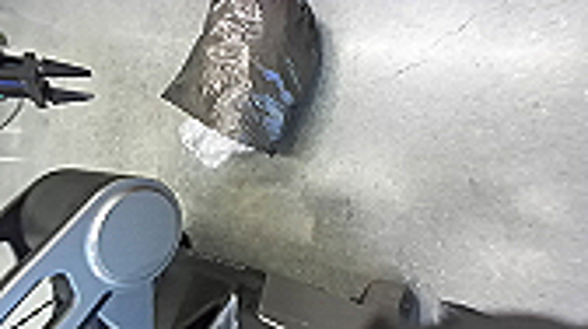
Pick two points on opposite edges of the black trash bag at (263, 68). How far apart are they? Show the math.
True span ≈ 23.1 cm
Edges: (200, 35), (308, 91)
Span in pixels = √((308 − 200)² + (91 − 35)²) = 122 px
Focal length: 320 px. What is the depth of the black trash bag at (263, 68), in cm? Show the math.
Distance from the camera = focal length × true span ÷ span in pixels = 320 × 23.1 ÷ 122 = 60.6 cm
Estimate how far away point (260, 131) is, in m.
0.59
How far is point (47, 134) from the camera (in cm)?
139.9
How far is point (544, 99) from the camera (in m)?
0.47
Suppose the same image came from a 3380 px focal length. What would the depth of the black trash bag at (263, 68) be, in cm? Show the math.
Distance from the camera = focal length × true span ÷ span in pixels = 3380 × 23.1 ÷ 122 = 640.0 cm
